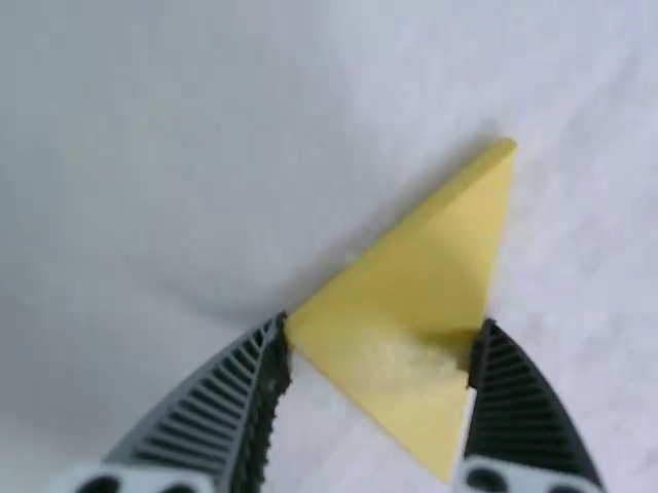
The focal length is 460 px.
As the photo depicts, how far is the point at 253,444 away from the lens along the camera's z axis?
0.088 meters

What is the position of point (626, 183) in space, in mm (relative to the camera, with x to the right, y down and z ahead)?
(67, -14, 104)

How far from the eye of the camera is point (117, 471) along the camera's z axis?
74mm

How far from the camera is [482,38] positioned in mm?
97

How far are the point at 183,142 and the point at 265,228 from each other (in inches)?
1.05

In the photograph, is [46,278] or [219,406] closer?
[219,406]

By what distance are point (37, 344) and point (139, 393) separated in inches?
1.15

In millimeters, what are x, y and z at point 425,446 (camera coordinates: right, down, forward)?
(27, 56, 131)

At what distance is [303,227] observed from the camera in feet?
0.364

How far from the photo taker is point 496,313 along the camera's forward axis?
11.7 cm

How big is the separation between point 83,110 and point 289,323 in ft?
0.223

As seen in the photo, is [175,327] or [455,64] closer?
[455,64]

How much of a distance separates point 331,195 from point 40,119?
0.067 metres

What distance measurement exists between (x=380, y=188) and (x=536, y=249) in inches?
1.57

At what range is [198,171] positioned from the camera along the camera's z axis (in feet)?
0.350

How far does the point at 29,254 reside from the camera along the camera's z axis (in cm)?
11.4

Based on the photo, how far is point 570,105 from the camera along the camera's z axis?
0.330 ft

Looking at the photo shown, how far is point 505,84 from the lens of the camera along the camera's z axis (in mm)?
100

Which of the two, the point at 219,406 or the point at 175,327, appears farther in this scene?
the point at 175,327

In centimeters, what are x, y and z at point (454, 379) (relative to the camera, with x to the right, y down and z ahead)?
(3.3, 3.5, 12.3)
